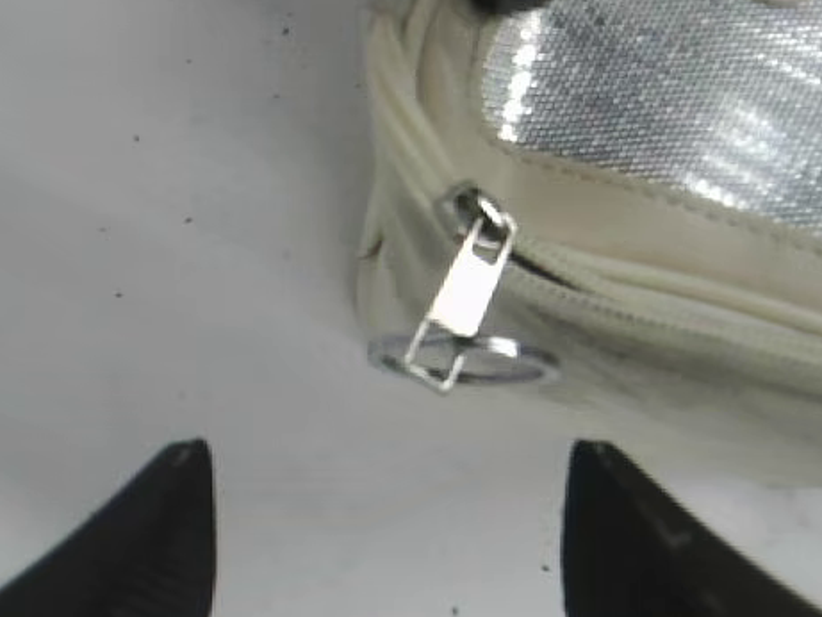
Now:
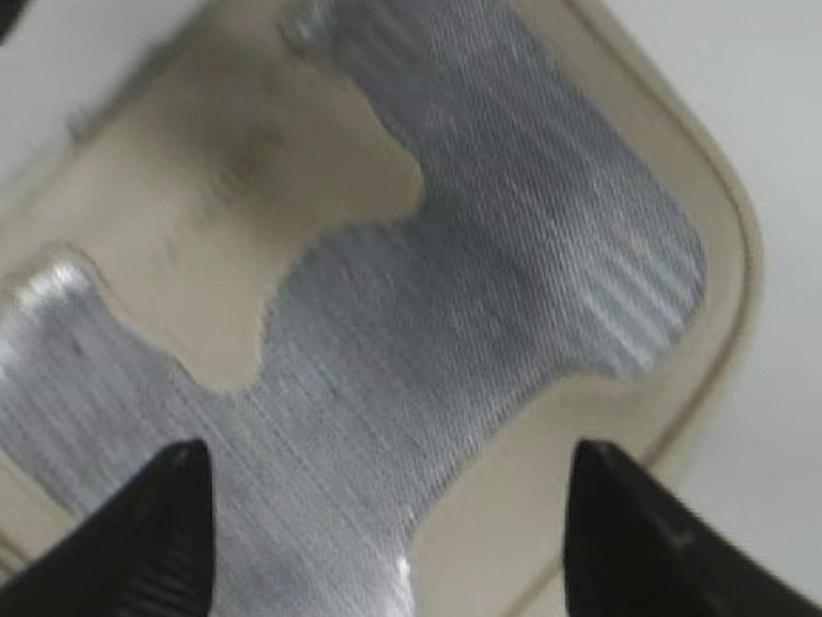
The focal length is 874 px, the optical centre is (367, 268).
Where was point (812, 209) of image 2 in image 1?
out of view
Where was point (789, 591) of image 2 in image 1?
on the gripper
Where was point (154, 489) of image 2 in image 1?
on the gripper
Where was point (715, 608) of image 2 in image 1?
on the gripper
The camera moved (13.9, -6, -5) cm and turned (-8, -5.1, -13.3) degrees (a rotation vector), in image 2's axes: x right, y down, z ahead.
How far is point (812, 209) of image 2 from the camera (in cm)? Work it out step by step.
In image 1: out of view, so can't triangulate
Depth by eye ≈ 34.8 cm
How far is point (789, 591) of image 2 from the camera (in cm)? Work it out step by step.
In image 1: it moves with the camera, so can't triangulate
Depth by eye ≈ 8.2 cm
